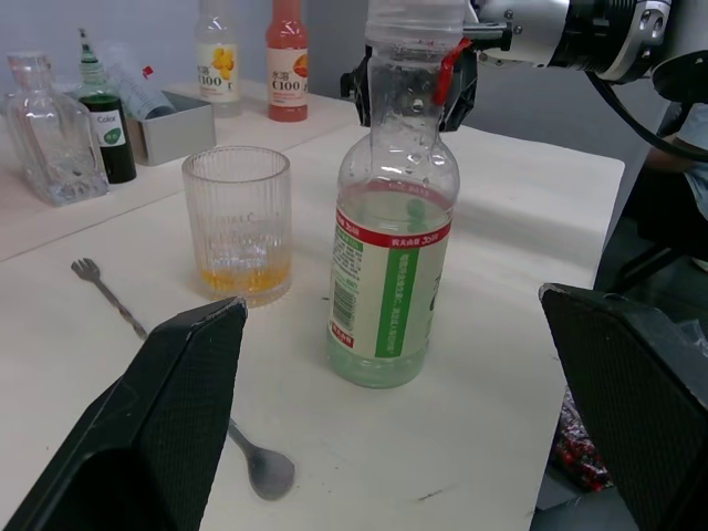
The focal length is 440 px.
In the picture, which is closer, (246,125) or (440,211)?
(440,211)

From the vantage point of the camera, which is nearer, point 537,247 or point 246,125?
point 537,247

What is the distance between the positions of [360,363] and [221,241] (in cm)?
11.7

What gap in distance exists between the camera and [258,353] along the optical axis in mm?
271

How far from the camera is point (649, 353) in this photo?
2.59 inches

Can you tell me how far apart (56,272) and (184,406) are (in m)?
0.328

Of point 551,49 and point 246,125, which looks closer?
point 551,49

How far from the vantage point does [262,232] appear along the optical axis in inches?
11.12

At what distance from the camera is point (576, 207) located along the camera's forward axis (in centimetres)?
48.4

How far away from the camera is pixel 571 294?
89 mm

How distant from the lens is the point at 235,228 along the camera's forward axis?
27.4 centimetres

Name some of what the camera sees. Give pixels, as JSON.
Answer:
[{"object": "ribbed glass", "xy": [238, 221]}]

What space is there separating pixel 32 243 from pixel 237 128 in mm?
346

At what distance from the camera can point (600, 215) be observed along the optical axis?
471 millimetres

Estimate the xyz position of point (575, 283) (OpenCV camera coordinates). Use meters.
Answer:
(0.180, 0.016, 0.353)

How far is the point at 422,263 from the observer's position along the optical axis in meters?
0.215

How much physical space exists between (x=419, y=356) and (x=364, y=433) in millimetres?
55

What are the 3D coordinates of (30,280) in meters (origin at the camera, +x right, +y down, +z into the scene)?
(-0.239, 0.012, 0.317)
